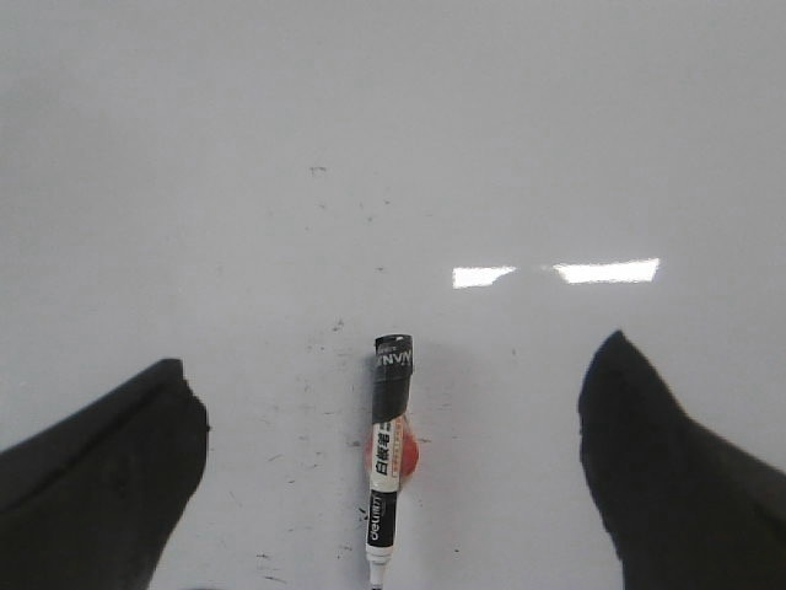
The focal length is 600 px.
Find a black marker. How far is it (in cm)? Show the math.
Position in the image: (394, 349)
Endpoints: (371, 461), (400, 462)
Apparent span = √((400 - 371)² + (462 - 461)²) = 29 px
Actual span ≈ 1.6 cm
Distance = focal length × actual span / apparent span = 600 × 1.6 / 29 = 33.1 cm
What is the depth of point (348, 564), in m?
0.345
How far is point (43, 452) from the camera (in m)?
0.075
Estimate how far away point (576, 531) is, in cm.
34.1
